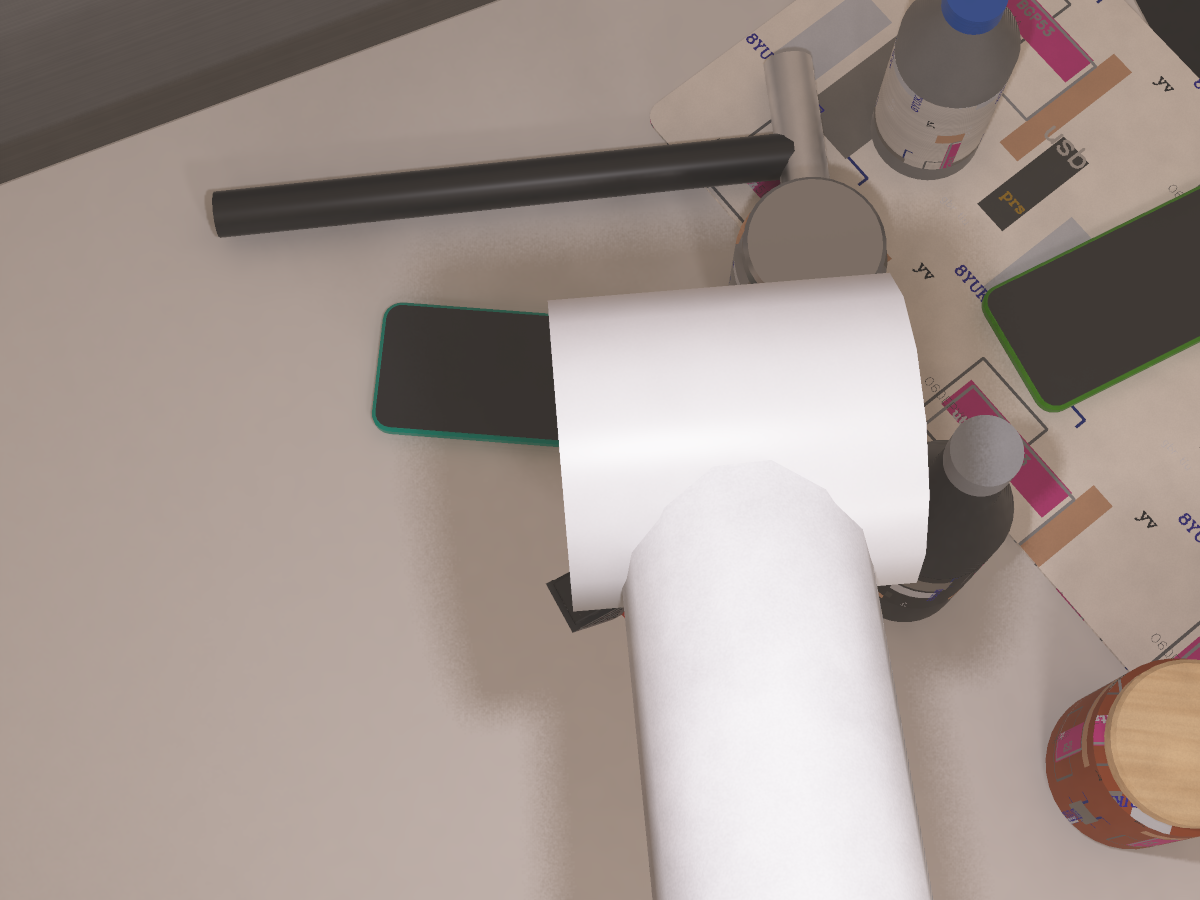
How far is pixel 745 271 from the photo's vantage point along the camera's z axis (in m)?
0.910

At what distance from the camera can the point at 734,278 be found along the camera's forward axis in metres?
0.930

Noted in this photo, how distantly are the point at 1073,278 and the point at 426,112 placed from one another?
36.5 cm

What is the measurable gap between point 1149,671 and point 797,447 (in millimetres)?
375

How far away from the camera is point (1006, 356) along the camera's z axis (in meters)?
1.021

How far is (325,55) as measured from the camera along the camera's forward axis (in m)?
1.360

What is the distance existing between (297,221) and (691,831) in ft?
1.963

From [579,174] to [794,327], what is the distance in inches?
18.94

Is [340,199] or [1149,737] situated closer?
[1149,737]

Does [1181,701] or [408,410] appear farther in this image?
[408,410]

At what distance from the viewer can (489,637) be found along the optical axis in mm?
986

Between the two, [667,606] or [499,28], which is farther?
[499,28]

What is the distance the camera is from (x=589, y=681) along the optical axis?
0.980m

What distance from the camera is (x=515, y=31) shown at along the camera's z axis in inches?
42.32

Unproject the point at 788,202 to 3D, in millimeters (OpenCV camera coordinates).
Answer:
(89, -117, 906)

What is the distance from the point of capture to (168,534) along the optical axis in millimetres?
1001

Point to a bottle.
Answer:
[943, 84]

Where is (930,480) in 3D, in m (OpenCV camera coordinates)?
(0.141, 0.013, 0.815)
